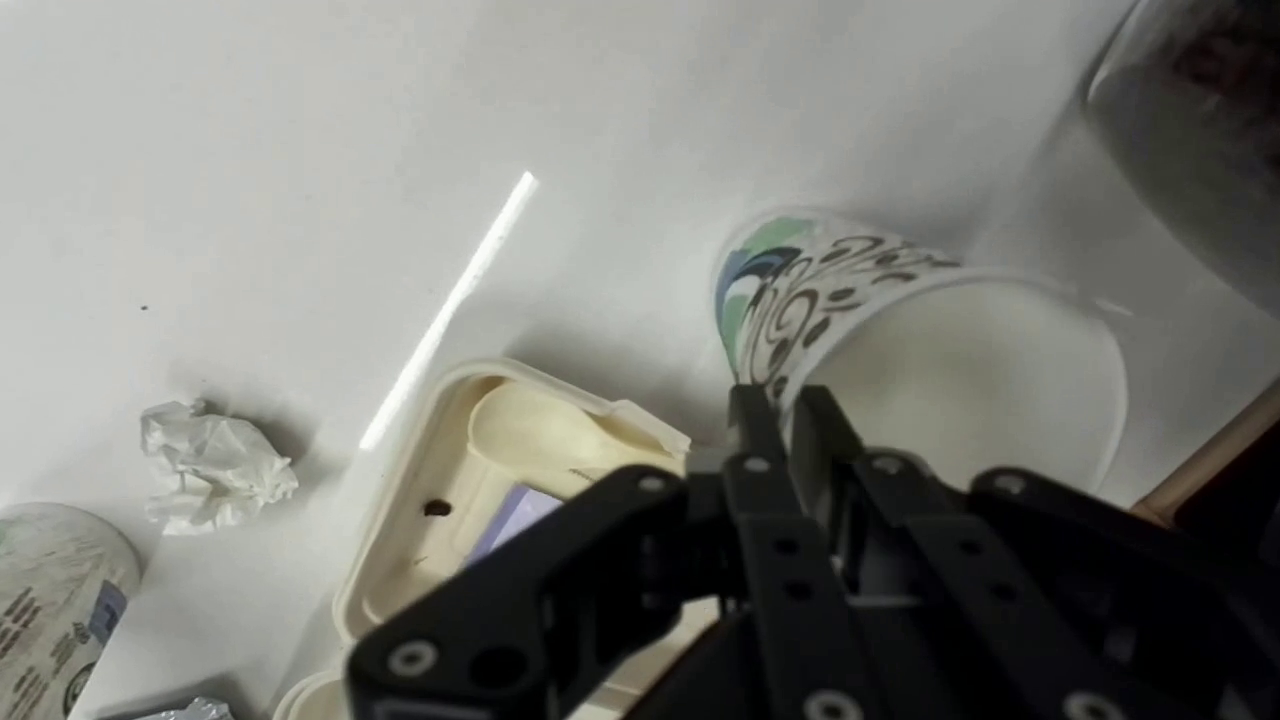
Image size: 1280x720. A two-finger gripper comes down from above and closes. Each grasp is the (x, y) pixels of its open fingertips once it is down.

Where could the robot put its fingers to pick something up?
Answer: [[123, 393], [323, 492]]

